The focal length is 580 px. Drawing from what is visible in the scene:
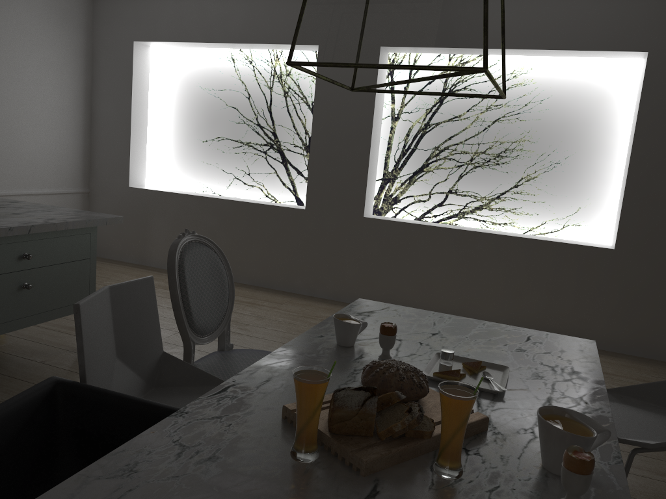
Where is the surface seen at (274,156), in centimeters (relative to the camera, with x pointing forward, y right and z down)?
(508, -52, -82)

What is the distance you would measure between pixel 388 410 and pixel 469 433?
19cm

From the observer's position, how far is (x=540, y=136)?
4281 mm

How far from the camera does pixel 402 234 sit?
4326 mm

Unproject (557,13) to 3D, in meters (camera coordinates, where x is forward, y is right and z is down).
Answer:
(3.77, 1.47, -1.55)

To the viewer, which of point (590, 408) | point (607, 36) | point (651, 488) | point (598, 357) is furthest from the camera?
point (607, 36)

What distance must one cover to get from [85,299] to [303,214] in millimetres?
3259

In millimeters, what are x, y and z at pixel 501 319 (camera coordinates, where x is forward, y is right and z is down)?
(4137, 1211, 506)

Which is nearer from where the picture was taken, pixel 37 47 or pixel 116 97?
pixel 37 47

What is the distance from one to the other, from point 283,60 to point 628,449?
3887mm

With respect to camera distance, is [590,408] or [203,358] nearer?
[590,408]

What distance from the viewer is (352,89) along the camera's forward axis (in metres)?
1.16

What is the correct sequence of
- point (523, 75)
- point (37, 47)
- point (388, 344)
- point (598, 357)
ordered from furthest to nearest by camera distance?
1. point (37, 47)
2. point (523, 75)
3. point (598, 357)
4. point (388, 344)

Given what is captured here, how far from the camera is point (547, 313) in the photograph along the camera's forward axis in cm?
402

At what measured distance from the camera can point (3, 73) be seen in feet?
14.4

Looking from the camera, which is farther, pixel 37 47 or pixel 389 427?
pixel 37 47

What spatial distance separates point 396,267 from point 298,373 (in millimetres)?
3368

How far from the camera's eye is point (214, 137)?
5.27 m

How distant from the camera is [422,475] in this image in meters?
1.04

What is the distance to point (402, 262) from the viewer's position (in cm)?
435

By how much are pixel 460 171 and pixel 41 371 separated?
320cm

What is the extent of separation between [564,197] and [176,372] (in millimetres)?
3445

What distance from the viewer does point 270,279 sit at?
15.7 ft
